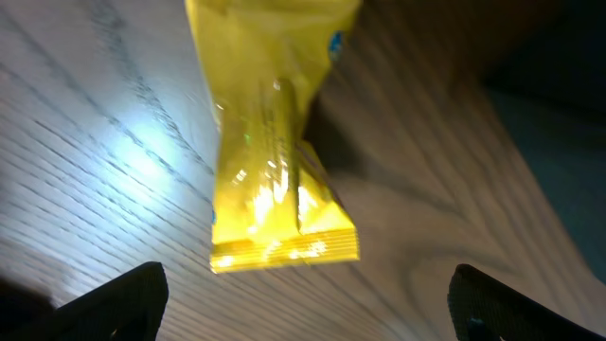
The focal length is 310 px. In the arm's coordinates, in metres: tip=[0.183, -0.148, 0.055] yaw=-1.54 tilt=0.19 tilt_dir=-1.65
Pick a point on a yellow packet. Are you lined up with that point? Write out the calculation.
Yellow packet: pixel (268, 41)
Spot straight below the gripper: (287, 215)
Error right in the image: about -0.004 m
Error up in the image: about 0.065 m
Image right, in the arm's axes = (cos(yaw), sin(yaw)) = (cos(-1.54), sin(-1.54)) = (0.031, -1.000)
Image up, in the arm's axes = (-sin(yaw), cos(yaw)) = (1.000, 0.031)
Move = error right * image right + error up * image up = -0.004 * (0.031, -1.000) + 0.065 * (1.000, 0.031) = (0.065, 0.006) m
Target = tip + move = (0.183, -0.148) + (0.065, 0.006) = (0.248, -0.142) m
Length of the move = sqrt(0.065^2 + 0.006^2) = 0.065 m
Lined up (within 0.02 m)? 0.065 >= 0.02, so no
